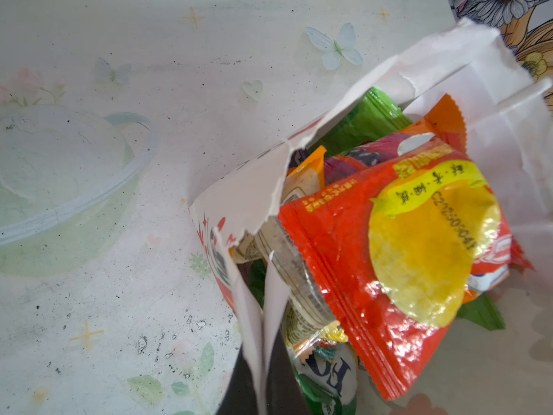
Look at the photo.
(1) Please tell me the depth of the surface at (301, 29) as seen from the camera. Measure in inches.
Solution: 16.0 in
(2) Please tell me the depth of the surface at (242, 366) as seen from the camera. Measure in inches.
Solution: 2.8 in
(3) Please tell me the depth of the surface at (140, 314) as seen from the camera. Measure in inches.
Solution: 10.9 in
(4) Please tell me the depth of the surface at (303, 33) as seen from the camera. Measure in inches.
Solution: 16.0 in
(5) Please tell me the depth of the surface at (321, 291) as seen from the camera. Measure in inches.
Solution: 3.9 in
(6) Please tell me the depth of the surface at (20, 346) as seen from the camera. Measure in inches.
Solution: 9.4 in
